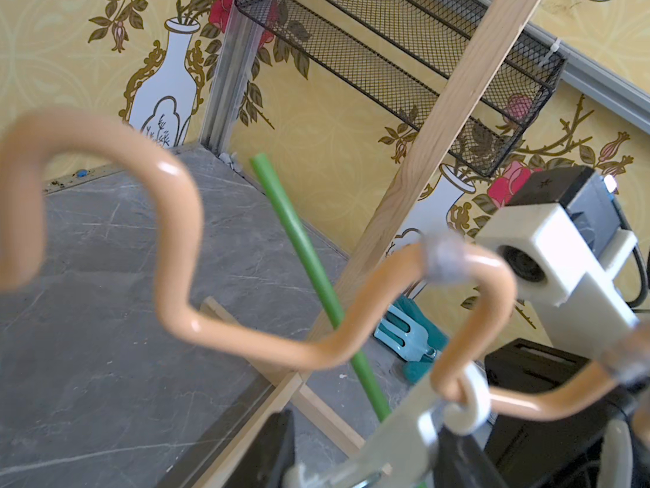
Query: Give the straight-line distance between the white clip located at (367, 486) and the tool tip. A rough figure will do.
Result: About 1 cm
